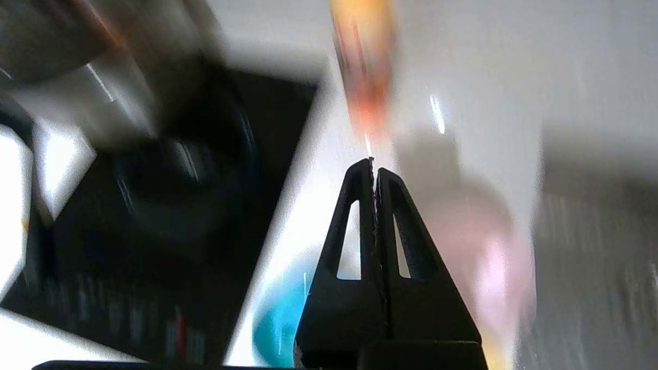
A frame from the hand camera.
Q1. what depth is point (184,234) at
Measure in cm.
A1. 44.1 centimeters.

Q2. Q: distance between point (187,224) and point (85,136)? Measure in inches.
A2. 7.5 inches.

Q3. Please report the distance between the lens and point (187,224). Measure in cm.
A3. 44.6 centimeters.

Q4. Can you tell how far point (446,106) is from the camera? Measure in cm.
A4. 47.0 centimeters.

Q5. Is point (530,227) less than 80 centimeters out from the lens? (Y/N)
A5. Y.

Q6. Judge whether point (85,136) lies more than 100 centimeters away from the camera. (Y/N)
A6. N.

